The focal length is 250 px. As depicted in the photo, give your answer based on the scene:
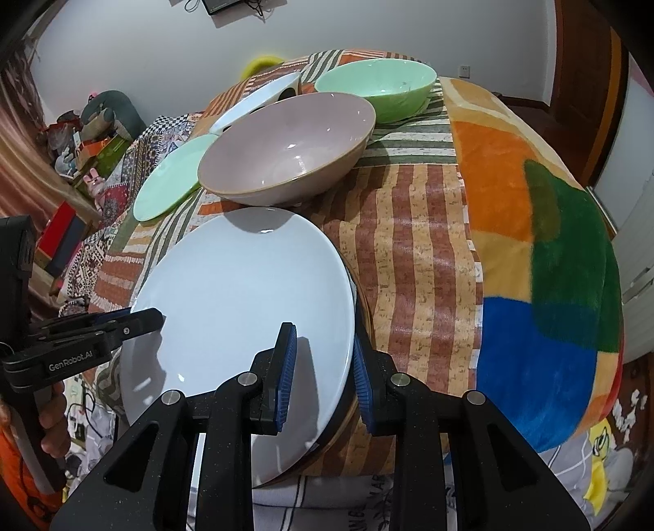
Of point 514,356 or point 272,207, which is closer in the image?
point 514,356

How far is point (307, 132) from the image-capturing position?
21.7 cm

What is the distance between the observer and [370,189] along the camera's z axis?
0.585ft

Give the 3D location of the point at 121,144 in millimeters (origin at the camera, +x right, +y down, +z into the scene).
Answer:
(-1249, -797, 1068)

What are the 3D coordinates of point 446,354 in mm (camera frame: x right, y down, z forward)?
(66, 44, 116)

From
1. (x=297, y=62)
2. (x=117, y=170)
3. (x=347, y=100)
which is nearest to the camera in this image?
(x=347, y=100)

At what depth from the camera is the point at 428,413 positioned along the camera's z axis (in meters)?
0.058

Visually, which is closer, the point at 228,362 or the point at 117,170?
the point at 228,362

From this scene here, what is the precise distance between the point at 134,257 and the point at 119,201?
0.725 metres

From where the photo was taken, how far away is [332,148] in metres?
0.203

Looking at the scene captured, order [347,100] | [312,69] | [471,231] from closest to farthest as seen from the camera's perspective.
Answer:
1. [471,231]
2. [347,100]
3. [312,69]

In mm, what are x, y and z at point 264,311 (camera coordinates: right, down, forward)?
(-31, 22, 137)

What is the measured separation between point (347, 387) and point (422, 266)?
0.077 meters

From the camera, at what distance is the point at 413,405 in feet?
0.205

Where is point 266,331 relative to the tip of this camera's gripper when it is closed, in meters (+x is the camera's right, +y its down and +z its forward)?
(-0.030, -0.004, 0.004)

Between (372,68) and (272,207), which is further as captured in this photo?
(372,68)

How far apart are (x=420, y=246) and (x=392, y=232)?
0.070ft

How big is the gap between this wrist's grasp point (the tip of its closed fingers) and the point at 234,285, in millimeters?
66

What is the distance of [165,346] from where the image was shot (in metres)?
0.151

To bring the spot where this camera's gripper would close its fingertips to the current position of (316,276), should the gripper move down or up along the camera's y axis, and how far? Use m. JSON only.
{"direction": "up", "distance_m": 0.034}

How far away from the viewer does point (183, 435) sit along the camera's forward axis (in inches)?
2.13

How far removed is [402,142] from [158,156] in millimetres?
912

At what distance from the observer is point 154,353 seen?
151 millimetres

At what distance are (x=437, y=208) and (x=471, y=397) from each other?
0.397 ft

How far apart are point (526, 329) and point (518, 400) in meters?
0.046

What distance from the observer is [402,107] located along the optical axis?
7.93 inches

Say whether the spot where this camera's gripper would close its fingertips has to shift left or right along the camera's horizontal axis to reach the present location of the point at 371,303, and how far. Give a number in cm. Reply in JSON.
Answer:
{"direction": "right", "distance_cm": 2.9}
